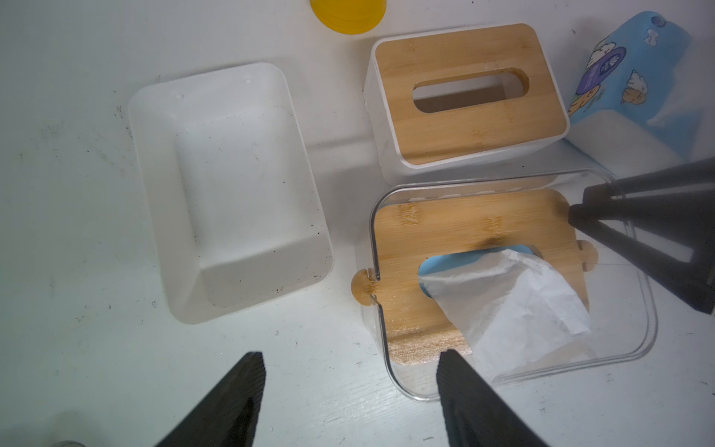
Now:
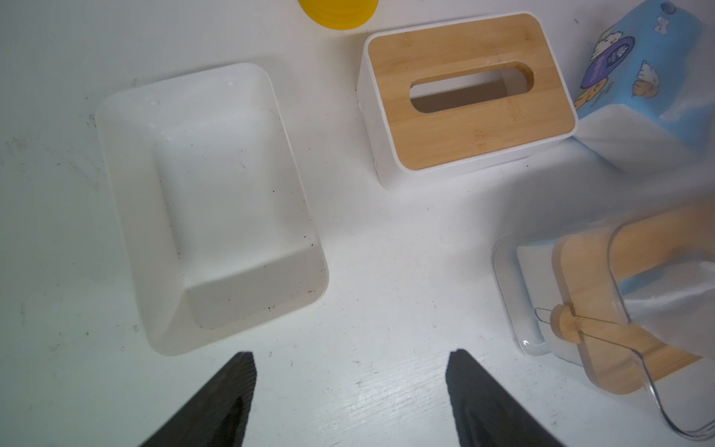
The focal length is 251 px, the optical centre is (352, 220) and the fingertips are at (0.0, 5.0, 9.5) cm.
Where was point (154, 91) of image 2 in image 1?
[179, 86]
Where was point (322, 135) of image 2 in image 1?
[331, 132]
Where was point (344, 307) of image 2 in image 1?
[347, 291]
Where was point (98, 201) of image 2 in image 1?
[123, 186]
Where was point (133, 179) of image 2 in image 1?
[158, 166]
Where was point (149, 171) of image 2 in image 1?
[171, 160]
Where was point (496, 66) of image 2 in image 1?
[494, 71]
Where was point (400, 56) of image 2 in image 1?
[404, 60]
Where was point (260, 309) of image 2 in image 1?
[268, 290]
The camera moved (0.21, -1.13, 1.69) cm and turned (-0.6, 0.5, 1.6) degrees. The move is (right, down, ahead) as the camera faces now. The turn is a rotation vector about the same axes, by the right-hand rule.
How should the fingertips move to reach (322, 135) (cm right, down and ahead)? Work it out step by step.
Same point in image 1: (331, 132)
Lens distortion: small
With the camera's turn undone = (331, 132) rotated by (0.6, -0.5, -1.6) degrees = (326, 130)
Shift in y = 130 − 135 = -5 px, too small to triangulate
Estimated depth ≈ 25.4 cm
Right of the camera ≈ -3.1 cm
Down from the camera ≈ -8.0 cm
Offset = (right, down, depth) − fingertips = (-3.1, -8.0, 25.4) − (0.0, 5.0, 9.5) = (-3.1, -13.0, 15.9) cm
Between the fingers? no
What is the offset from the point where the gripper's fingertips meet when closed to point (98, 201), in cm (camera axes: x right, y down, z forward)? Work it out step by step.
Same point in image 1: (123, 186)
Lens distortion: small
With the camera's turn undone = (123, 186) rotated by (0.6, -0.5, -1.6) degrees = (118, 190)
Shift in x = 118 − 98 = 20 px
Pixels from centre = 118 − 352 = -234 px
Depth = (focal length × move right − pixels from centre × move ahead) ÷ shift = (251 × 0.21 − (-234) × 1.69) ÷ 20 = (52.71 − (-395.46)) ÷ 20 = 448.17 ÷ 20 = 22.4 cm
Right of the camera ≈ -22.8 cm
Down from the camera ≈ -1.6 cm
Offset = (right, down, depth) − fingertips = (-22.8, -1.6, 22.4) − (0.0, 5.0, 9.5) = (-22.8, -6.6, 12.9) cm
Between the fingers? no
